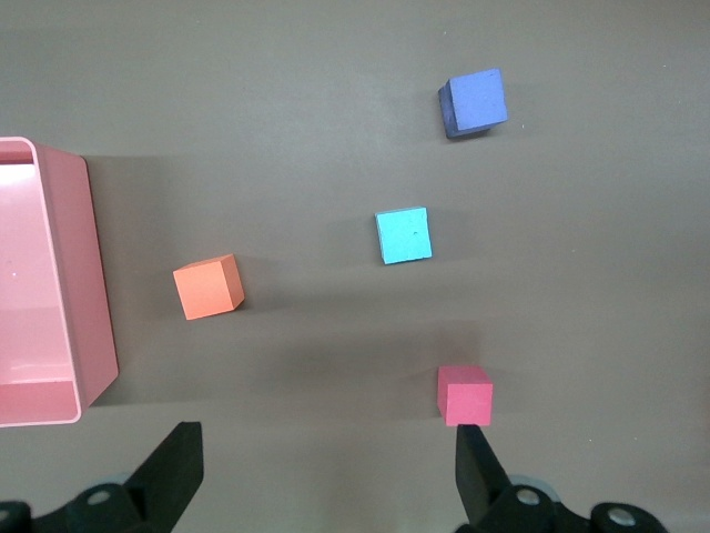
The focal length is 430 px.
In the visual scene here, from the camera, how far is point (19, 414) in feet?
1.669

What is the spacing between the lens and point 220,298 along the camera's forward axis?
1.706ft

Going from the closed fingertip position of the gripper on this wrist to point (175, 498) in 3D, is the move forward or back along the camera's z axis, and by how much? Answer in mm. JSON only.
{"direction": "back", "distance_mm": 34}

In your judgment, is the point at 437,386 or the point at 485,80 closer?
the point at 485,80

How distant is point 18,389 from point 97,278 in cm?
19.2

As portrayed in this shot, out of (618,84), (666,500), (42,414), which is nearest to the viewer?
(42,414)

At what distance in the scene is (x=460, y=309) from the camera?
1.936 ft

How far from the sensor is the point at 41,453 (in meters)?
0.614

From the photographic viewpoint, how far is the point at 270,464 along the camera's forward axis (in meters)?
0.624

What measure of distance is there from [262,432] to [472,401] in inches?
11.74

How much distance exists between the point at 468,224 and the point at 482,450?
1.538 ft

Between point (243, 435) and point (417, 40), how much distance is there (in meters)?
0.581

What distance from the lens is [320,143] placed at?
1.801ft

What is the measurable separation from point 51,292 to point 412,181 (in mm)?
503

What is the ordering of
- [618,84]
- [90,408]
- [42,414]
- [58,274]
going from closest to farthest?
1. [58,274]
2. [42,414]
3. [618,84]
4. [90,408]

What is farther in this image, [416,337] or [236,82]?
[416,337]

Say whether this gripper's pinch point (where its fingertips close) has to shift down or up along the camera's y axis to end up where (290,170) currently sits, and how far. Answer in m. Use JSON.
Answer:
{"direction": "up", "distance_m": 0.192}

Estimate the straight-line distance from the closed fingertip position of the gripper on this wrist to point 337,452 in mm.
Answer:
501

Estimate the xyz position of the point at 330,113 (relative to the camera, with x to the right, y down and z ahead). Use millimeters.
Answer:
(-36, -199, 543)

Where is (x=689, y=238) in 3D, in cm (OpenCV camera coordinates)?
(45.0, -4.5, 57.9)

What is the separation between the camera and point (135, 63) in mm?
528

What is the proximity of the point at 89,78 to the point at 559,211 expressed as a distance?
0.625 meters

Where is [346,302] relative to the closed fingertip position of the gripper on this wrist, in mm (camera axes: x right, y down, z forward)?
(-6, -20, 421)

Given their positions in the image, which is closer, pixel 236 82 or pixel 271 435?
pixel 236 82

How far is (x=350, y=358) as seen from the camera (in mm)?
599

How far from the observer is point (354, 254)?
1.885 ft

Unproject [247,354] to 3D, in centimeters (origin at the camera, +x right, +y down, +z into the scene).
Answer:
(-15.3, 11.5, 59.5)
